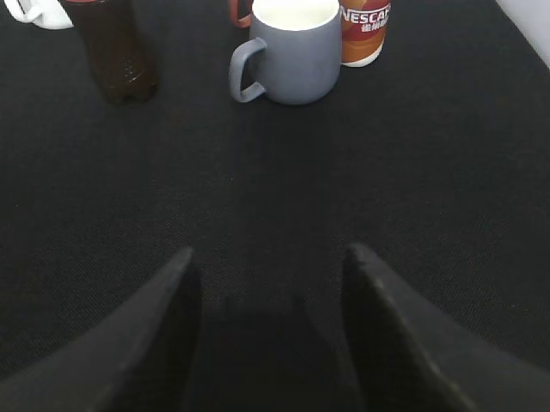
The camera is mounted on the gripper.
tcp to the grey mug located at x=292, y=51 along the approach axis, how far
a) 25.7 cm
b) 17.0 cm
a

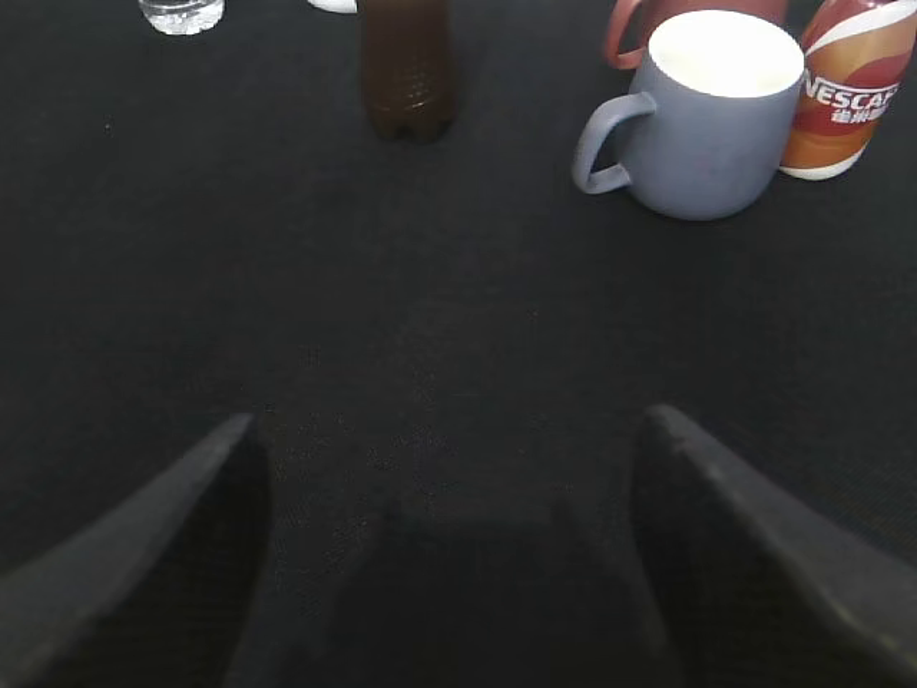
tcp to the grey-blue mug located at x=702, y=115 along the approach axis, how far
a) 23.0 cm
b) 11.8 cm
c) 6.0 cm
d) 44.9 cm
a

